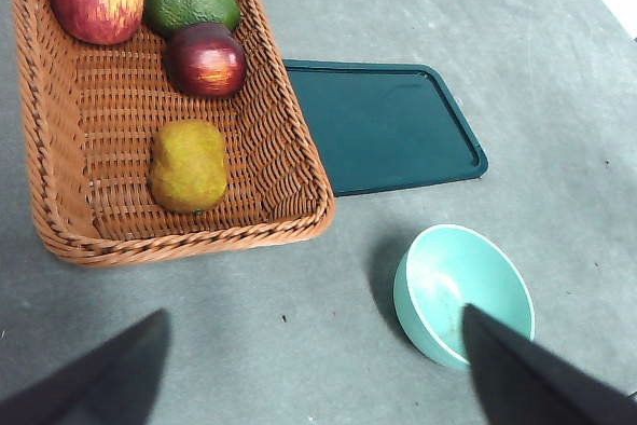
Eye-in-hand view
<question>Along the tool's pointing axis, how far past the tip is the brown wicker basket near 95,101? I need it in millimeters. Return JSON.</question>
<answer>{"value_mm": 282}</answer>
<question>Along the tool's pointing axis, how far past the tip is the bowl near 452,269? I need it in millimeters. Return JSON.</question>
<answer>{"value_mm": 303}</answer>
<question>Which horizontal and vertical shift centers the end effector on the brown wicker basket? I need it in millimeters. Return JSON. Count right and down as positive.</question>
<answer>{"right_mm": -174, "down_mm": -10}</answer>
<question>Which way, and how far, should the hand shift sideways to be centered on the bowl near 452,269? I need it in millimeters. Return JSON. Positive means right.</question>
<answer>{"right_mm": 125}</answer>
